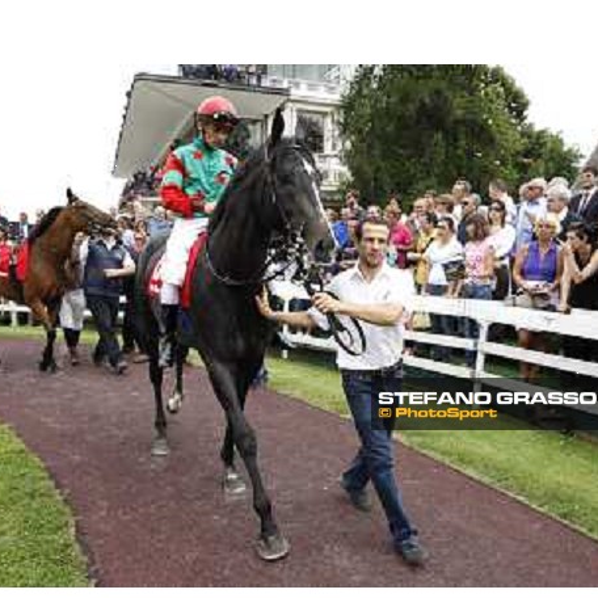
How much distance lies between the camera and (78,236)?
848 cm

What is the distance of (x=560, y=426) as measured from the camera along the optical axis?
17.9 feet

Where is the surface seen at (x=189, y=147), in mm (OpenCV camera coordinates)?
(-814, -1122, 4393)

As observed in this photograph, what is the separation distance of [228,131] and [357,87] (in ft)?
53.8

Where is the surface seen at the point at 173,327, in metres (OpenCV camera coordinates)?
(-0.97, 0.22, 4.50)

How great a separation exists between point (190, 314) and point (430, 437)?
254 centimetres

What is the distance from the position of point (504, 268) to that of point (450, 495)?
14.0 feet

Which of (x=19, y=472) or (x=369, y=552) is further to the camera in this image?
(x=19, y=472)

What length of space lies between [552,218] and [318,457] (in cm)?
351

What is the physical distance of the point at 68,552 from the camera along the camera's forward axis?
10.3 feet

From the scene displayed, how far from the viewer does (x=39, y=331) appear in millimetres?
11372

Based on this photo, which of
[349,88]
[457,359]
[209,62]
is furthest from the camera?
[349,88]

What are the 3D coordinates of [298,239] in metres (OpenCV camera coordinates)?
(0.00, -0.32, 3.15)

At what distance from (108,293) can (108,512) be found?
496 centimetres

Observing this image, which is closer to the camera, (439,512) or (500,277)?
(439,512)

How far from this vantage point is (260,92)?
12.9 m

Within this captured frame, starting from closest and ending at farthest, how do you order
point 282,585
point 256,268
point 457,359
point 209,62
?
point 282,585, point 256,268, point 209,62, point 457,359

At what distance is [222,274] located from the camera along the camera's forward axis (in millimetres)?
3768

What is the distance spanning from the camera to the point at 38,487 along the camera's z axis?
157 inches

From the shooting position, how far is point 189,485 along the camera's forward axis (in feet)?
13.7

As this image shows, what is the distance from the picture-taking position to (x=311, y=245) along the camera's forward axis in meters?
3.03

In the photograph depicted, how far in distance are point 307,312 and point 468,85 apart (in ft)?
57.0

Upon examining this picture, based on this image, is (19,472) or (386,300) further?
(19,472)
